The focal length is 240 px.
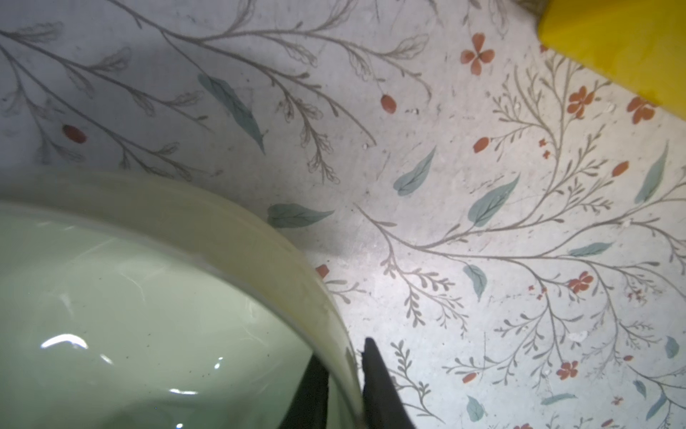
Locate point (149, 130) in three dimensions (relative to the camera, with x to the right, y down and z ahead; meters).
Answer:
(-0.080, -0.032, 0.099)

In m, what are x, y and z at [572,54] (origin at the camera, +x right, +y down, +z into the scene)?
(0.099, -0.064, 0.104)

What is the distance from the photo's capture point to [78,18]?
3.36 inches

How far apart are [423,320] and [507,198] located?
80mm

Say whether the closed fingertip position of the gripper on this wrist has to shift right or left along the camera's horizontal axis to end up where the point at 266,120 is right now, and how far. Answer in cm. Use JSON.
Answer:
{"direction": "left", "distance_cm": 3.2}

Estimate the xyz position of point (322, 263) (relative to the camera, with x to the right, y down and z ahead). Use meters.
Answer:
(-0.011, 0.024, 0.127)

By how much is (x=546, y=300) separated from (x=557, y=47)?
132mm

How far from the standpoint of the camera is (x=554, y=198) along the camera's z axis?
0.130m

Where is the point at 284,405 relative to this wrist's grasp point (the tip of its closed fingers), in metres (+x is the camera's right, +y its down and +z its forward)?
(-0.029, 0.040, 0.029)

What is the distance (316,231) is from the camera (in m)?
0.121

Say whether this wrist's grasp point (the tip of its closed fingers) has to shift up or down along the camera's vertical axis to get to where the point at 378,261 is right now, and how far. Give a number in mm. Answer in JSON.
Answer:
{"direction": "up", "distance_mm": 27}

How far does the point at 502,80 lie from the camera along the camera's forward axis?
0.108 m

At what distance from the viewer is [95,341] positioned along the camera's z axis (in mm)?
119

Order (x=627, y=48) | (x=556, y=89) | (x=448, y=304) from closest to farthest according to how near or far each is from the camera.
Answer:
1. (x=627, y=48)
2. (x=556, y=89)
3. (x=448, y=304)

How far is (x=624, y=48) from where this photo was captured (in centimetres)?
9.0

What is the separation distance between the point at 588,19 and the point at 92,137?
18.8cm

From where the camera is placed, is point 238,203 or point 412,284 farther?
point 412,284

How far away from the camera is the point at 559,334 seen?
163 mm

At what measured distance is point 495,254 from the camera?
0.450 feet

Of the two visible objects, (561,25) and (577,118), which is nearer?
(561,25)

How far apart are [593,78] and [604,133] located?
2.8 cm

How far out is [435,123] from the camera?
111 mm

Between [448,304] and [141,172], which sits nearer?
[141,172]

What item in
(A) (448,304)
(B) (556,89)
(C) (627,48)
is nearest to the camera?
(C) (627,48)

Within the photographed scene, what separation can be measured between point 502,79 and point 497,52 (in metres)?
0.011

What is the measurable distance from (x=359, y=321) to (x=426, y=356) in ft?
0.178

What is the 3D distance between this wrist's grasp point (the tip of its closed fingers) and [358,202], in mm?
62
